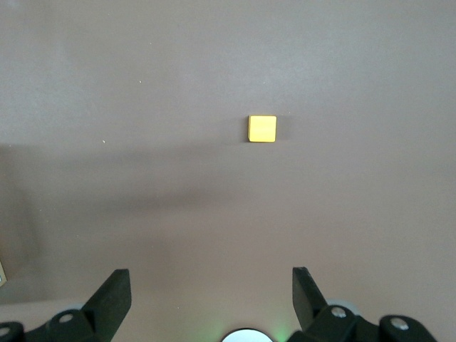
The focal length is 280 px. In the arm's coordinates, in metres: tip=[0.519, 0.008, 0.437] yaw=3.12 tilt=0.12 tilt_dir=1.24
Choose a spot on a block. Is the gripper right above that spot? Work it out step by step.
Block: pixel (262, 129)
Where the gripper would land: (229, 152)
Offset right in the picture ≈ 0.065 m
Offset up in the picture ≈ 0.052 m
Picture right, in the arm's axes = (cos(yaw), sin(yaw)) = (cos(3.12), sin(3.12)) = (-1.000, 0.022)
Picture up, in the arm's axes = (-sin(yaw), cos(yaw)) = (-0.022, -1.000)
Move = offset right × picture right + offset up × picture up = 0.065 × (-1.000, 0.022) + 0.052 × (-0.022, -1.000) = (-0.066, -0.051) m
New position = tip + move = (0.519, 0.008) + (-0.066, -0.051) = (0.453, -0.043) m
Distance to move = √((-0.066)² + (-0.051)²) = 0.083 m
Lined up (within 0.02 m)? 0.083 ≥ 0.02, so no
